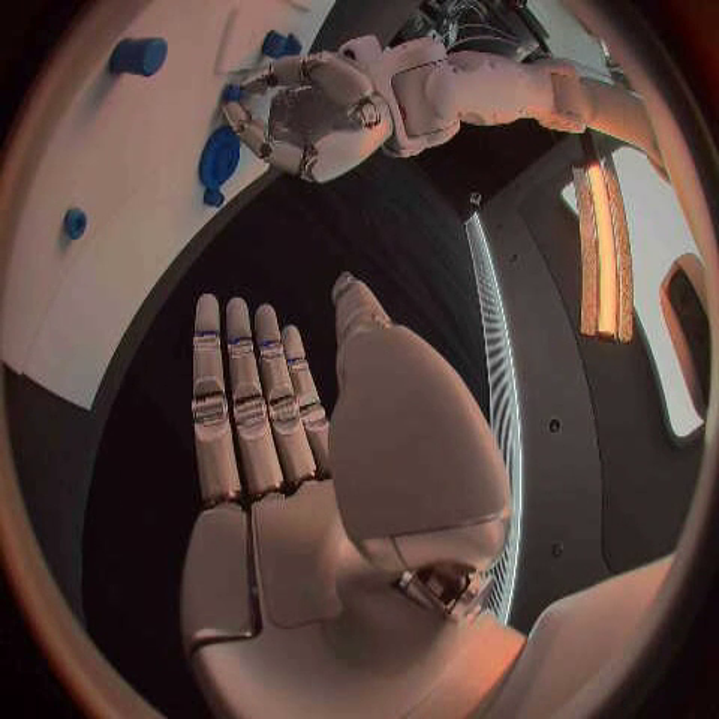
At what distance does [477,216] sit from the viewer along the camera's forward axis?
2.39m

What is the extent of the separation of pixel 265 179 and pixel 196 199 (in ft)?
0.69

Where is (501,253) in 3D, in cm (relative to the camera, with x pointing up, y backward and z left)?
(102.8, -192.9, -177.4)

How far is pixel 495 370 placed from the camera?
1776 mm

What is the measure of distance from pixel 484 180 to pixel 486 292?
1.33 metres

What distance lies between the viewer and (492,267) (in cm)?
206.0

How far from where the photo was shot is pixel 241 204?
0.953ft

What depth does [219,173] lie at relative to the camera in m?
0.15

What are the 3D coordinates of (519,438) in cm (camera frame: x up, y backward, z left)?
(-54.9, -137.1, -144.6)

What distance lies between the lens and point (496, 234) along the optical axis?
2024 mm

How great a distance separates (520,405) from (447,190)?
7.902 feet

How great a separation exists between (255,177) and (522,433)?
6.873ft

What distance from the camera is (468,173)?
200.3cm

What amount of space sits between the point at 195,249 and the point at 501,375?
7.431 ft

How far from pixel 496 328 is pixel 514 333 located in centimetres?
24.7

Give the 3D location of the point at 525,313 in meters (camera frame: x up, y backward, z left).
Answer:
(0.366, -1.552, -1.688)

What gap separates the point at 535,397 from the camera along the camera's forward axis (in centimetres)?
131.0

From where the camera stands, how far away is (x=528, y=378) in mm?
1418
